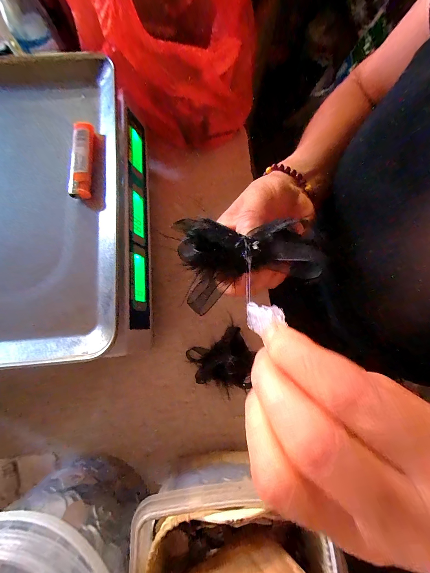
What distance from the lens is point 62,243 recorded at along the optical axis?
42.6 cm

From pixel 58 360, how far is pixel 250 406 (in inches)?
7.04

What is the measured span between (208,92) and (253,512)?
44.2 cm

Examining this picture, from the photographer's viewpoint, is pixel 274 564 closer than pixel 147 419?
Yes

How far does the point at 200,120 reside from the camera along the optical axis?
350 millimetres

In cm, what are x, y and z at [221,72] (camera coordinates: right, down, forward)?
(0.8, -26.4, 29.1)

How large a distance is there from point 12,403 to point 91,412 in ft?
0.329

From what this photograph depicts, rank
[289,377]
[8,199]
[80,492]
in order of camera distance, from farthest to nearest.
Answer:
[8,199]
[80,492]
[289,377]

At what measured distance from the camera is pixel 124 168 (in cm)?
27.3

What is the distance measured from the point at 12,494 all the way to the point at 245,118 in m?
0.602

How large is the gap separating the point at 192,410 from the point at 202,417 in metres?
0.015

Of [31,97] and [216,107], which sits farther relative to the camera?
[216,107]

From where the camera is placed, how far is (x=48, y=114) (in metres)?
0.277

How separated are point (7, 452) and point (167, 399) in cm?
20.7

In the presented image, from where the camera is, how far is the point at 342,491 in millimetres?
67

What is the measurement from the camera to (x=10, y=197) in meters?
0.344

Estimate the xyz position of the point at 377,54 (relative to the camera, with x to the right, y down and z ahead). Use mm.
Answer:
(172, -246, 250)

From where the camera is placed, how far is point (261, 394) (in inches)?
3.41

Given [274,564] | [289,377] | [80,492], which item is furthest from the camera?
[80,492]

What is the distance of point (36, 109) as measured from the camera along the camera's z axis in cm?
27.0

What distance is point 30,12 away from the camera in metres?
0.373

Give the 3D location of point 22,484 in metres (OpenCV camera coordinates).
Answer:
(-0.232, 0.240, 0.285)

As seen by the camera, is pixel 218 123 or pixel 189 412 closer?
pixel 189 412
